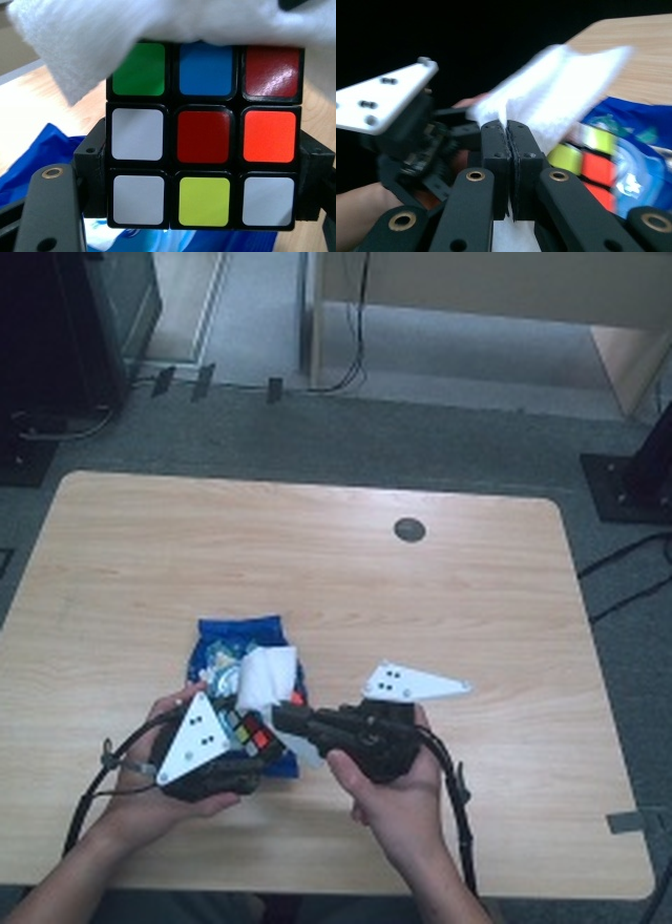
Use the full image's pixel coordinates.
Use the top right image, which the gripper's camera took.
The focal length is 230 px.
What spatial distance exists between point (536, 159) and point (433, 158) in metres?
0.099

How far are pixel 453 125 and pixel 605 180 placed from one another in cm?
11.5

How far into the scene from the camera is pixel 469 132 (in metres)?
0.170

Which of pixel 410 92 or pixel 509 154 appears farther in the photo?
pixel 410 92

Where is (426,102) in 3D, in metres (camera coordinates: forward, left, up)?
(0.141, 0.049, 0.015)

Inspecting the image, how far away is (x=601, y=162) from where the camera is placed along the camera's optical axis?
0.124 metres

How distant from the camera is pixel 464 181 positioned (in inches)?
2.63

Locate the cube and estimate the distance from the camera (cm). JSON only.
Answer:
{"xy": [587, 158], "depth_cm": 12.6}

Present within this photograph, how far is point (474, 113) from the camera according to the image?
0.597ft

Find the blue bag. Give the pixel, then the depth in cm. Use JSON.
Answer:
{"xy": [661, 152], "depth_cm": 22.6}

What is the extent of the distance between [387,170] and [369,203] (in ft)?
0.375

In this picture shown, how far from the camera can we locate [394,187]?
0.467 ft

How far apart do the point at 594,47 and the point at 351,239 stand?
51.1cm

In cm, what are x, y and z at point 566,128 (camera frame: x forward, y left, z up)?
(11.7, -3.1, -0.1)

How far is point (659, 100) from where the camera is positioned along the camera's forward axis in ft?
0.968

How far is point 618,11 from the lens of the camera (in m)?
1.306

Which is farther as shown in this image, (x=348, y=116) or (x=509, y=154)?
(x=348, y=116)

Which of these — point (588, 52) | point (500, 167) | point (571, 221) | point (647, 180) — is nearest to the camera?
point (571, 221)

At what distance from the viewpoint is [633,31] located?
45.5 cm
